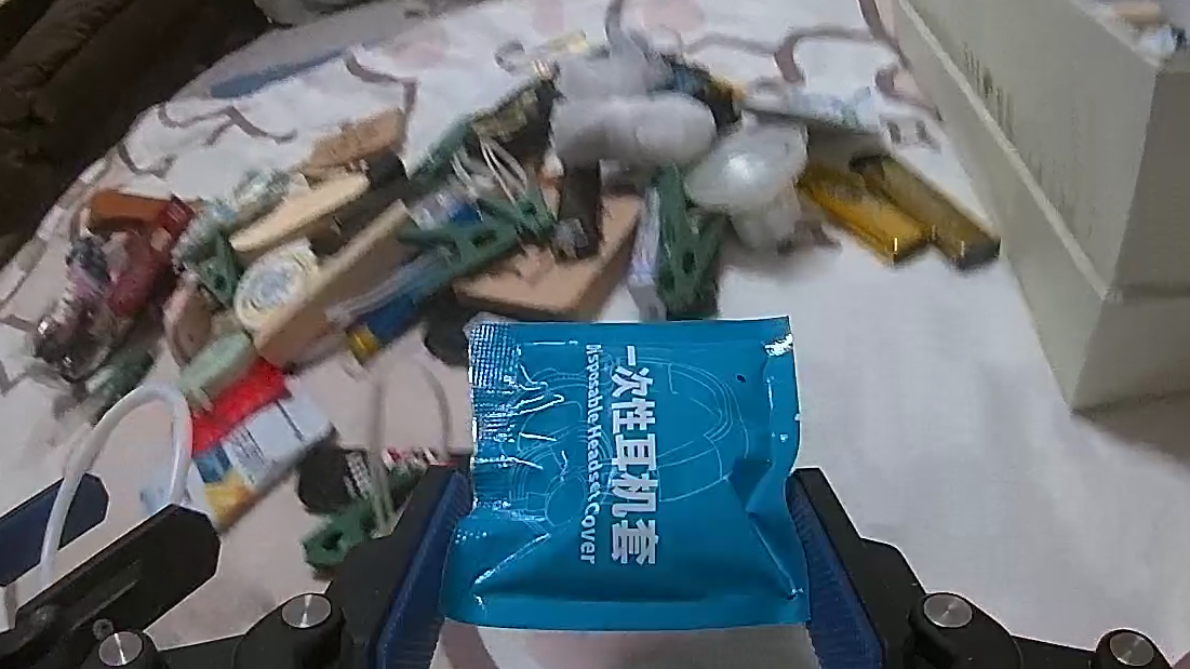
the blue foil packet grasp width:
5 centimetres
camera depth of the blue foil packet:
11 centimetres
